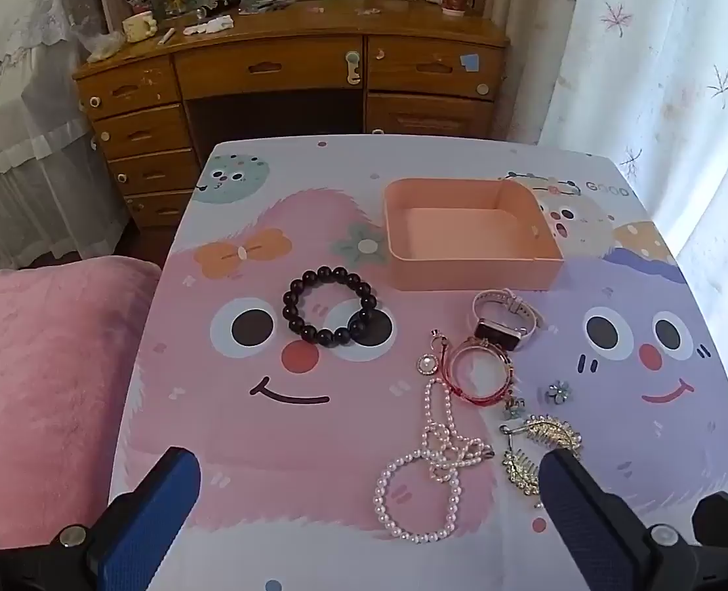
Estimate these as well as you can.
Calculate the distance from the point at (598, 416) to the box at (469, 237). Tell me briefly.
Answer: Somewhere around 0.247 meters.
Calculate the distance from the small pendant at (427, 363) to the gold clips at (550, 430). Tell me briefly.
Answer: Somewhere around 0.130 meters.
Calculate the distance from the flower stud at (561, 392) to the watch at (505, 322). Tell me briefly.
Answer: Somewhere around 0.092 meters.
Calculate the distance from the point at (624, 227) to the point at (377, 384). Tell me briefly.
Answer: Somewhere around 0.431 meters.
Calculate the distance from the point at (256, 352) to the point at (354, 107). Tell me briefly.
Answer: Somewhere around 0.893 meters.
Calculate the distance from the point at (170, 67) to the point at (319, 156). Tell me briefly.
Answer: Somewhere around 0.690 meters.
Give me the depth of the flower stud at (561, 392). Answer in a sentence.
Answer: The flower stud at (561, 392) sits about 0.340 meters away.
